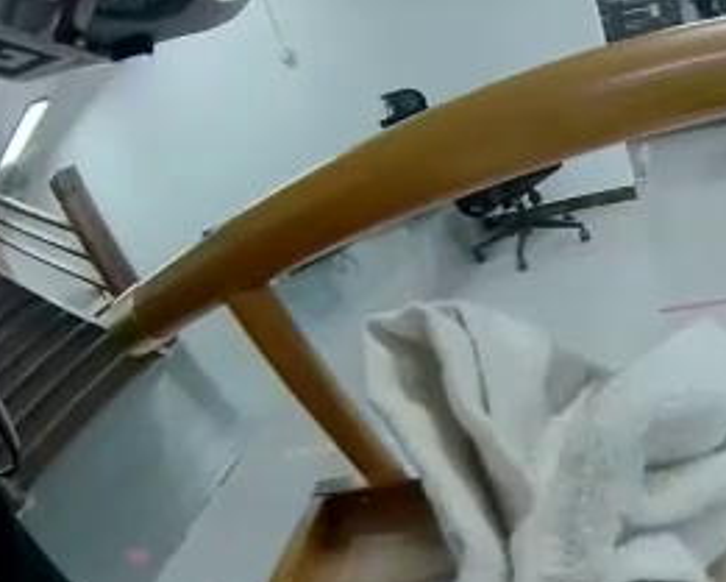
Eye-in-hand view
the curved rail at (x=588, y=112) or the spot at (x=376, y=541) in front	curved rail at (x=588, y=112)
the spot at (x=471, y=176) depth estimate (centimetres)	11.7
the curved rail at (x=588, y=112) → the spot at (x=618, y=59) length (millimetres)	17
